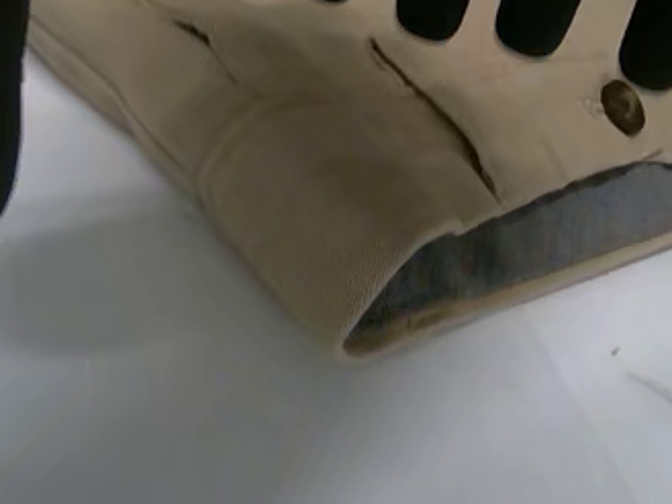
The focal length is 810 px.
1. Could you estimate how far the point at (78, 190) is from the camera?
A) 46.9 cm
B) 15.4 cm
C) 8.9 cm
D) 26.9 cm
B) 15.4 cm
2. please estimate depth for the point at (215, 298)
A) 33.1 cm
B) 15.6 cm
B) 15.6 cm
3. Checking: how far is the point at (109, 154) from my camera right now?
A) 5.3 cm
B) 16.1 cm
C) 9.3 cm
B) 16.1 cm
